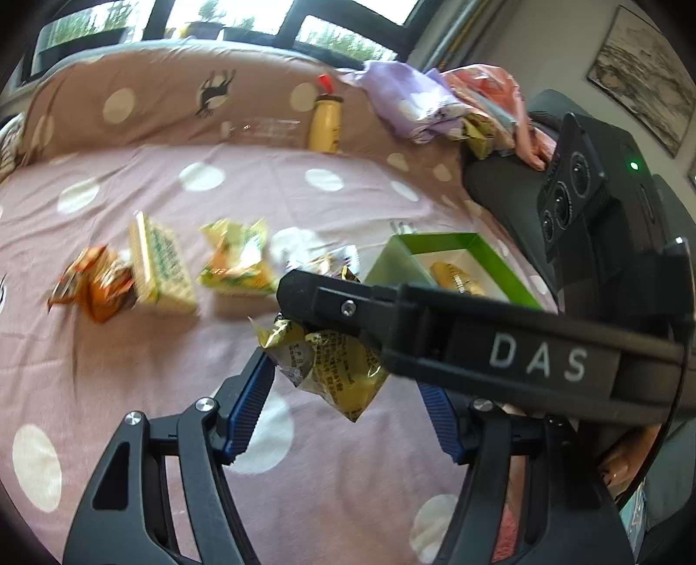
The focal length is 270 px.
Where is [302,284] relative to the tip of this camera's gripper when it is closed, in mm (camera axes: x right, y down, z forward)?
(-17, -35, -32)

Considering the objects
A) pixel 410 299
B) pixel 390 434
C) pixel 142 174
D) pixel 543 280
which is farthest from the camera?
pixel 543 280

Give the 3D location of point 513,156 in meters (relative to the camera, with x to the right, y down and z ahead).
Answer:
(0.577, -0.448, 0.723)

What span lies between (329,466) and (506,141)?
910mm

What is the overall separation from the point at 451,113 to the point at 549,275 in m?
0.543

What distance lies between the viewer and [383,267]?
0.881 feet

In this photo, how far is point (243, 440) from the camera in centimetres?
7.4

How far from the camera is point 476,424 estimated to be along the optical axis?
2.76 inches

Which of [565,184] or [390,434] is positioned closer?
[565,184]

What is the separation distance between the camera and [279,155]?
43.3 centimetres

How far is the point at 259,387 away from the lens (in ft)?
0.314

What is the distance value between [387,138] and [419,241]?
1.504ft

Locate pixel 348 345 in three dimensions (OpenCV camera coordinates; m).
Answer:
(0.000, 0.024, 0.102)

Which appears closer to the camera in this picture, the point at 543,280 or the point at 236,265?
the point at 236,265

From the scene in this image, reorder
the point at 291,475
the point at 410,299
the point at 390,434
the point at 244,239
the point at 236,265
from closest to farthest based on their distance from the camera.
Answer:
the point at 410,299
the point at 291,475
the point at 390,434
the point at 236,265
the point at 244,239

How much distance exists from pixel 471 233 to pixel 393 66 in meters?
0.564

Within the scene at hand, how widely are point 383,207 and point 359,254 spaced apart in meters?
0.153

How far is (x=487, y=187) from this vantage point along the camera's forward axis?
76.2 centimetres

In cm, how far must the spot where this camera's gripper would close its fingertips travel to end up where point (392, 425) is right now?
11.1

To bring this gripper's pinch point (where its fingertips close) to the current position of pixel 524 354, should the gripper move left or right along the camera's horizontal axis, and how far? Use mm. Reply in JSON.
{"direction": "right", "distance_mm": 31}

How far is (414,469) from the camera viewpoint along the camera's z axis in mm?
174

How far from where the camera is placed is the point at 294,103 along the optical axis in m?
0.468

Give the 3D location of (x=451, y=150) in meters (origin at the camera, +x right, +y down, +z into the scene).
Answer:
(0.338, -0.440, 0.749)

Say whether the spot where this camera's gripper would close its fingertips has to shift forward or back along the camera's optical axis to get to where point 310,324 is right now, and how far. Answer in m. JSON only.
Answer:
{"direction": "back", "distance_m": 0.027}

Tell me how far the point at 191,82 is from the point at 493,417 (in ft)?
1.986

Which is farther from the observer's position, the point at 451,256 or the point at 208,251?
the point at 451,256

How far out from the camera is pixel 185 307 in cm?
18.5
